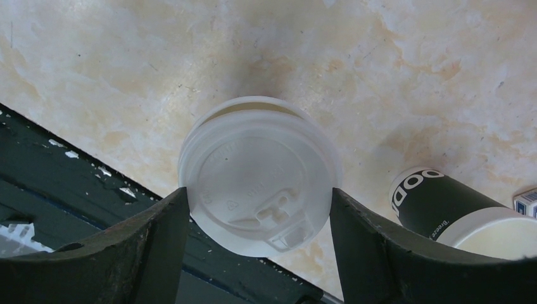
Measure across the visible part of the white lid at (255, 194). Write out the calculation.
Real size ≈ 8.1 cm
Opposite edges: (246, 255), (269, 110)
Apparent size = sqrt((269 - 246)^2 + (255 - 110)^2) = 147 px
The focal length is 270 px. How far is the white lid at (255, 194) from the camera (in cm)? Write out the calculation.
Distance = focal length * real size / apparent size = 270 * 8.1 / 147 = 14.9 cm
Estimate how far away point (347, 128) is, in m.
0.272
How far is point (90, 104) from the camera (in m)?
0.242
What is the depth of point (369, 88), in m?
0.257
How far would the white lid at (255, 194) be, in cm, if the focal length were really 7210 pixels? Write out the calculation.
Distance = focal length * real size / apparent size = 7210 * 8.1 / 147 = 397.3 cm
